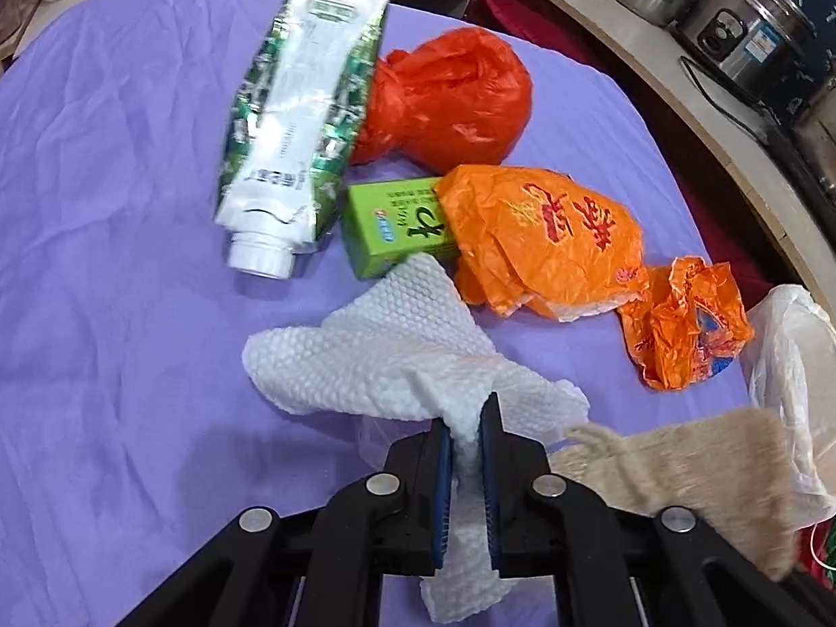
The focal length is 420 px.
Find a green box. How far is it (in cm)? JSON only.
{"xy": [394, 221], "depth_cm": 18.9}
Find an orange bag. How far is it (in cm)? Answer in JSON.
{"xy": [545, 241], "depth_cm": 19.9}
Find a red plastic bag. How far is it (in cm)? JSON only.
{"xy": [452, 99], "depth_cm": 19.8}
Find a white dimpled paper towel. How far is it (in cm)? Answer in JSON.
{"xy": [391, 363], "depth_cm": 11.5}
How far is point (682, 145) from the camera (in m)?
0.531
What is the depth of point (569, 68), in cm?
41.8
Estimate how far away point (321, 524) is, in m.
0.063
